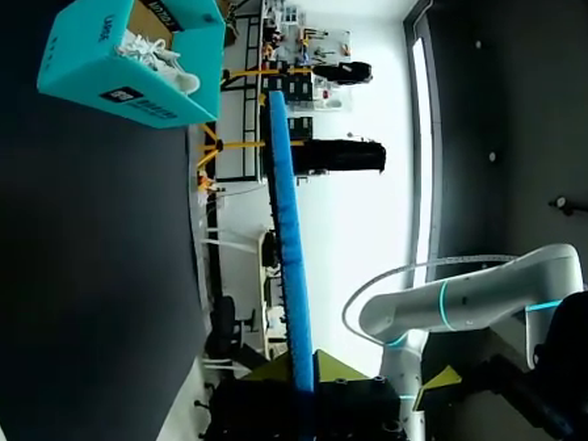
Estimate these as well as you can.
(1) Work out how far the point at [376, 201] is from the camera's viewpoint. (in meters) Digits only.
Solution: 3.17
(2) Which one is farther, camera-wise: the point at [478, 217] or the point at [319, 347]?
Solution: point at [319, 347]
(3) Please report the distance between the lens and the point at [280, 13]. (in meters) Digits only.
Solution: 2.67
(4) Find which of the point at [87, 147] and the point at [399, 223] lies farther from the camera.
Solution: point at [399, 223]
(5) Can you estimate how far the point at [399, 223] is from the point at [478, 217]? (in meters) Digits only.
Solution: 0.99
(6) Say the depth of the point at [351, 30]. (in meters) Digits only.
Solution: 2.93
